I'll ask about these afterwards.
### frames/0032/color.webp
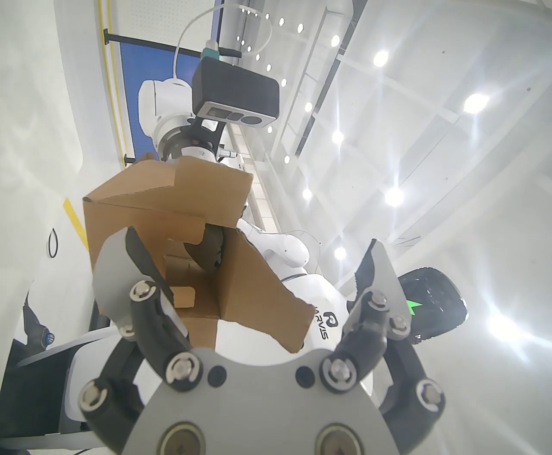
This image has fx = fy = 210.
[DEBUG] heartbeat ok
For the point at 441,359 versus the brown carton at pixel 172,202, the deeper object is the point at 441,359.
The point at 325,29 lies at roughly 4.70 meters from the camera.
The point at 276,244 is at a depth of 0.61 meters.
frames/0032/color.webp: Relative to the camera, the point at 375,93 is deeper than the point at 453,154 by 0.82 meters.
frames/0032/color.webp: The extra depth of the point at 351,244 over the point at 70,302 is 3.36 meters.
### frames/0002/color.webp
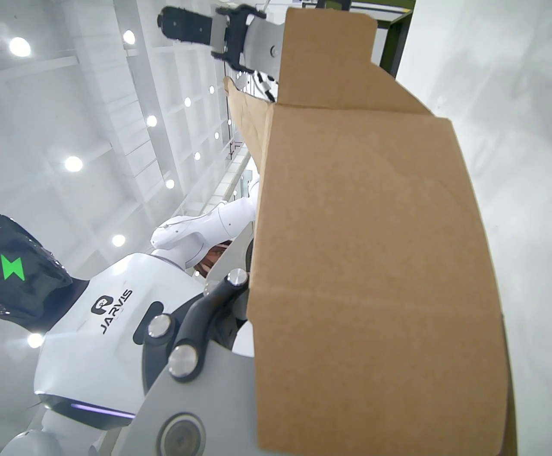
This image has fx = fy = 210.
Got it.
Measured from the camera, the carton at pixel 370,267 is 0.06 meters away.
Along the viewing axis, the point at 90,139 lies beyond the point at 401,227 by 3.17 meters.
